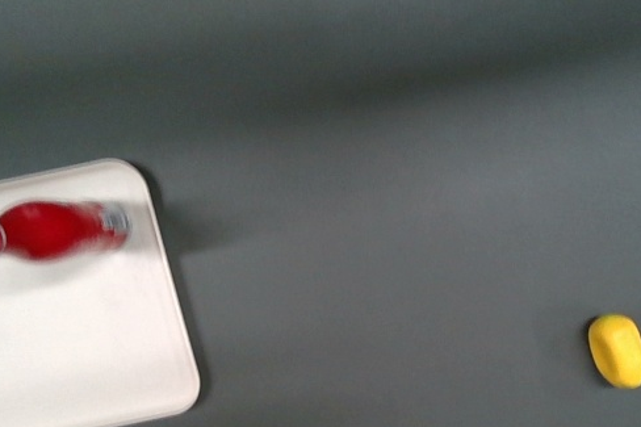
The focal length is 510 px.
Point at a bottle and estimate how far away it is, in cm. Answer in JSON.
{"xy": [37, 230], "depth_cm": 37.2}
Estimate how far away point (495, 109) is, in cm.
51.3
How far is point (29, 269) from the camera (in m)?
0.512
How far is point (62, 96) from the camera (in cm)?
49.0
